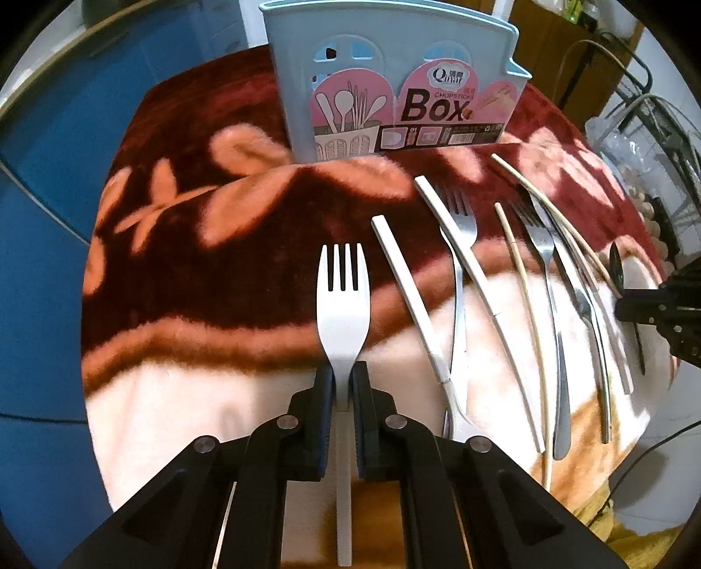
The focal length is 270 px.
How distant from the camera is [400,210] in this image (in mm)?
151

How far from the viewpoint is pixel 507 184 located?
161mm

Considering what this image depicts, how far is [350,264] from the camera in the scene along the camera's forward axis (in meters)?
0.136

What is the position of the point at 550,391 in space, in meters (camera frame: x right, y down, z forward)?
(0.119, 0.053, 0.117)

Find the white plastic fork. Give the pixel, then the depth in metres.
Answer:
(343, 302), 0.129 metres

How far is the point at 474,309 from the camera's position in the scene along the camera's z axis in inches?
5.22

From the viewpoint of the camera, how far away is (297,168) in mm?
162

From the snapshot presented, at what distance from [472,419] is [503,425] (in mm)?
20

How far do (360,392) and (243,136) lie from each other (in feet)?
0.688

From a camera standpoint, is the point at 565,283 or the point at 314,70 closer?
the point at 314,70

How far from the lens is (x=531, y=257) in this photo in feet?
0.463

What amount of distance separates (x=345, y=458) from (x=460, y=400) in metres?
0.063

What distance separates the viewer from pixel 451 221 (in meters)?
0.137

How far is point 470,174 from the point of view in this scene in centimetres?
16.3

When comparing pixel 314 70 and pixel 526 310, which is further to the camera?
pixel 526 310

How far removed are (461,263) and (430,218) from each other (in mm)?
33

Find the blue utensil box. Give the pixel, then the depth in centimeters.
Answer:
[394,75], 11.1 centimeters

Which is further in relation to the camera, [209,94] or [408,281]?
[209,94]

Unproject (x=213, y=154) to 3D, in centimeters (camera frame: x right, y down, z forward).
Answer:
(-10.8, -12.0, 18.1)
